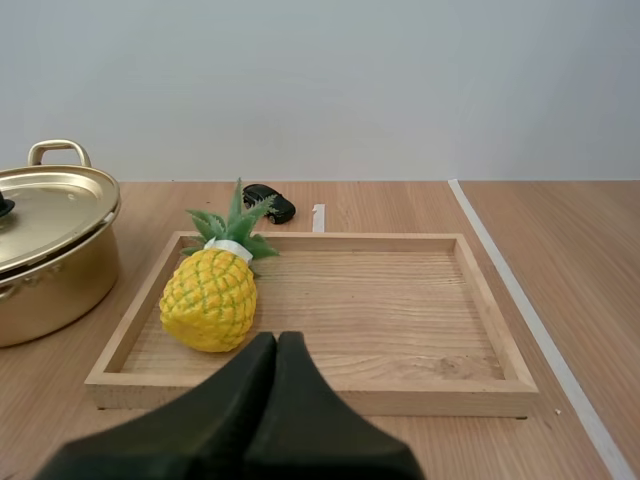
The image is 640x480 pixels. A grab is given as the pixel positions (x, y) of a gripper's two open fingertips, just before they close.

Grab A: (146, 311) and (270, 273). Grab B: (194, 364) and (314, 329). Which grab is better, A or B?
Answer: A

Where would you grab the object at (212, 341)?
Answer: [[155, 318], [266, 293]]

